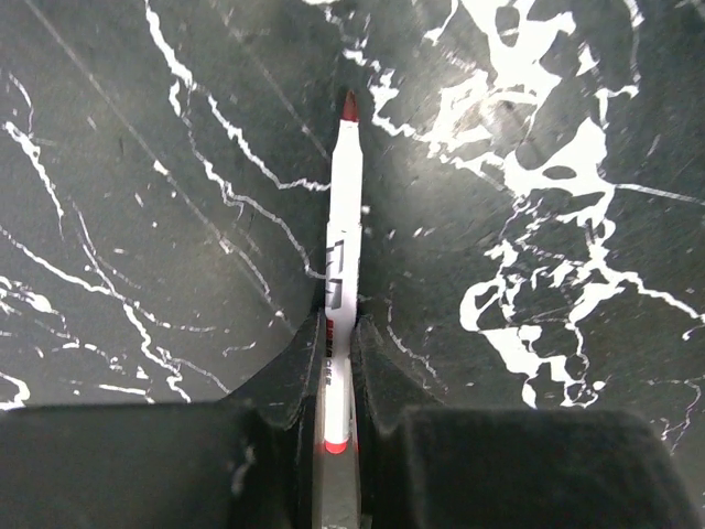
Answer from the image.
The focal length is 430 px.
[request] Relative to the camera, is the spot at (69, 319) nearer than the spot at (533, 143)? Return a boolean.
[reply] False
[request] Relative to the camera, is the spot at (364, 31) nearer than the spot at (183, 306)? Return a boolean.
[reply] True
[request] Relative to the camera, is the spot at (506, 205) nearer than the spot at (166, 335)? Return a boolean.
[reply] True
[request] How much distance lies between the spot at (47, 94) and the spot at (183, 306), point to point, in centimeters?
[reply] 7.1
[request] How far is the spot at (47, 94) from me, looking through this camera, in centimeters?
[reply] 10.9
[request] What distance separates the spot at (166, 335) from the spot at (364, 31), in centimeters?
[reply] 11.6
